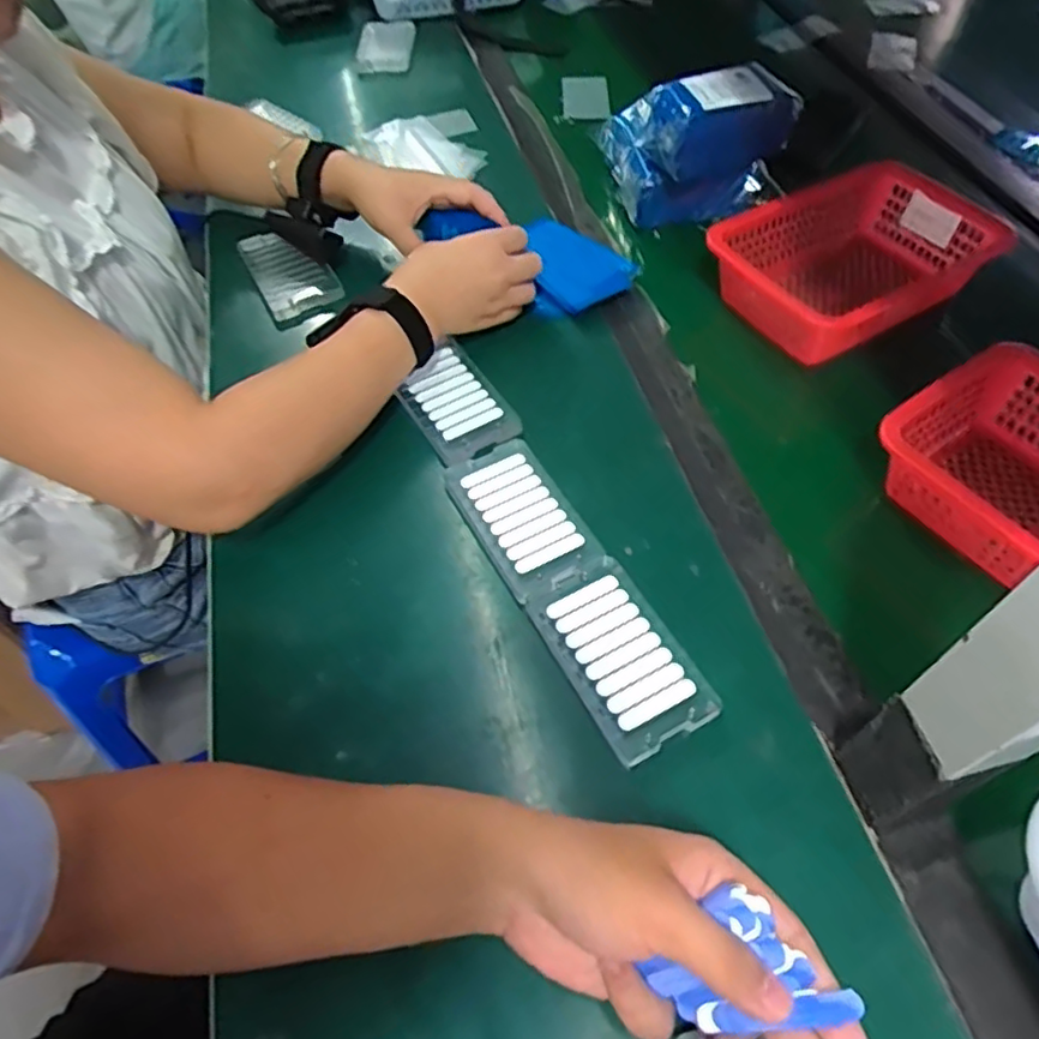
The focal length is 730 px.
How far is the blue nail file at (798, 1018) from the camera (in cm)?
28.9
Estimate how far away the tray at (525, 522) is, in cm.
51.6
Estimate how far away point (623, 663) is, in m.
0.447
